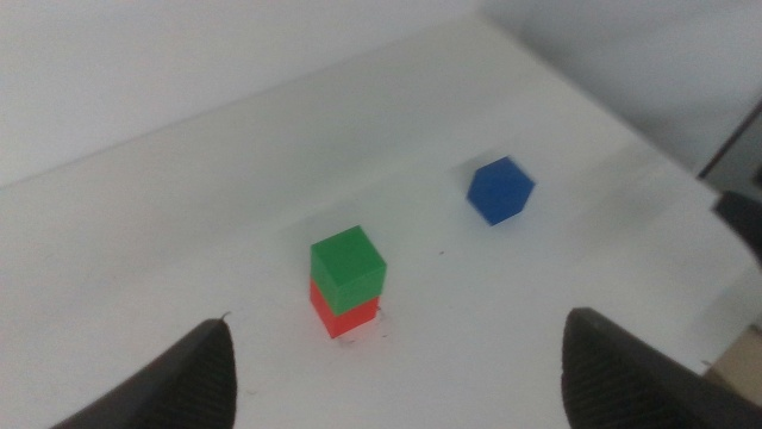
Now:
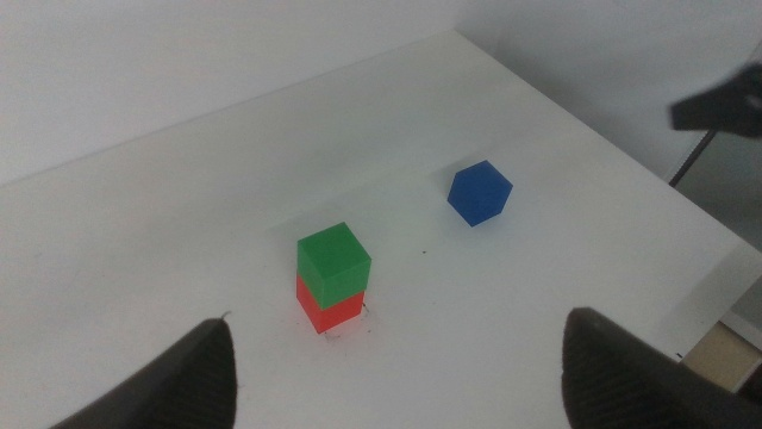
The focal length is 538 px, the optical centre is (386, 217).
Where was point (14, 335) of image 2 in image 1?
[25, 336]
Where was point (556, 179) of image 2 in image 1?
[582, 175]
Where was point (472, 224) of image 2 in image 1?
[491, 223]
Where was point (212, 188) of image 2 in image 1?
[225, 184]
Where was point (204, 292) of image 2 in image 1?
[215, 293]
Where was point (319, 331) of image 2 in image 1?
[333, 336]
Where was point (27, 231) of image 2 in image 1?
[38, 228]
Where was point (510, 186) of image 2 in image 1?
[532, 183]
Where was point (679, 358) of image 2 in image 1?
[705, 365]
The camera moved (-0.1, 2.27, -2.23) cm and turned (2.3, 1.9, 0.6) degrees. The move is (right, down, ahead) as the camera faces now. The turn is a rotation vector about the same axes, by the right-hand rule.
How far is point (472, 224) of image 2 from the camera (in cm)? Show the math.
Match in image 1: (491, 223)
Lens distortion: small
Corrected for the turn = (491, 223) rotated by (-2.3, -1.9, -0.6) degrees = (473, 244)
Shift in y = 244 - 224 = 20 px
Pixels from centre = 244 - 217 = 27 px
Depth = (focal length × move down - pixels from centre × move ahead) / shift = (538 × 2.27 - 27 × (-2.23)) / 20 = (1221.26 - (-60.21)) / 20 = 1281.47 / 20 = 64.1 cm
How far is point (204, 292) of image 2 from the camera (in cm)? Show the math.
Match in image 1: (215, 293)
Lens distortion: small
Corrected for the turn = (215, 293) rotated by (-2.3, -1.9, -0.6) degrees = (195, 318)
Shift in y = 318 - 292 = 26 px
Pixels from centre = 318 - 217 = 101 px
Depth = (focal length × move down - pixels from centre × move ahead) / shift = (538 × 2.27 - 101 × (-2.23)) / 26 = (1221.26 - (-225.23)) / 26 = 1446.49 / 26 = 55.6 cm
